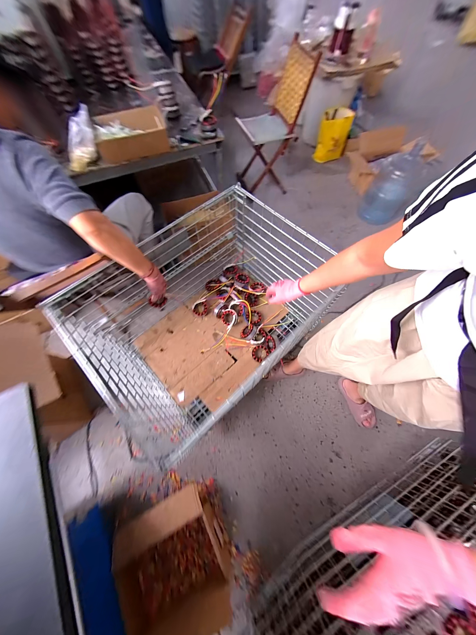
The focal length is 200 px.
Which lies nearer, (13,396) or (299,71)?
(13,396)

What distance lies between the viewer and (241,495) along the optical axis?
36.24 inches

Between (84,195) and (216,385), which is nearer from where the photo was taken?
(84,195)

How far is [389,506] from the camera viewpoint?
717 millimetres

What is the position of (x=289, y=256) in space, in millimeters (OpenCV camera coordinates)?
(215, -252, 840)

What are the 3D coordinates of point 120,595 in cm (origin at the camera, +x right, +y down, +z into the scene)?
(-41.6, 99.0, 72.1)

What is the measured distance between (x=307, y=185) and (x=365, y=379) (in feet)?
5.32

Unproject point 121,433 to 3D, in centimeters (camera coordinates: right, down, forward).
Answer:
(-58.0, 57.9, 101.1)

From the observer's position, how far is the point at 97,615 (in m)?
0.63

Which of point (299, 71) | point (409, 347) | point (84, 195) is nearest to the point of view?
point (409, 347)

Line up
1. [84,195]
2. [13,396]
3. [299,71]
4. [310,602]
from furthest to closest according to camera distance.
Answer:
[299,71] → [310,602] → [84,195] → [13,396]

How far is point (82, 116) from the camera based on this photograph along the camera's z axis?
89.0 cm

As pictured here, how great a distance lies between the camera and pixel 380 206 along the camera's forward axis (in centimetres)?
141.7

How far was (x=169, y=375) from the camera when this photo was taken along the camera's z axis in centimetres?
100.0

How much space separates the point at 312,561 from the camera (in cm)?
68.4

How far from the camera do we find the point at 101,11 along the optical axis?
1370 mm

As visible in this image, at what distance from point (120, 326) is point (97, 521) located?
0.79 metres

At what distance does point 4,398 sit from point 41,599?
289 mm

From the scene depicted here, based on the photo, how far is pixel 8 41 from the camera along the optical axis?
92.4cm

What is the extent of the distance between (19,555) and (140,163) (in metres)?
1.30

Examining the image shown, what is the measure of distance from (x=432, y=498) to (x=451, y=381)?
636mm

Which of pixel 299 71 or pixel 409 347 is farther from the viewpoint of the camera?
pixel 299 71

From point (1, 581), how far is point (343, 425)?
45.88 inches
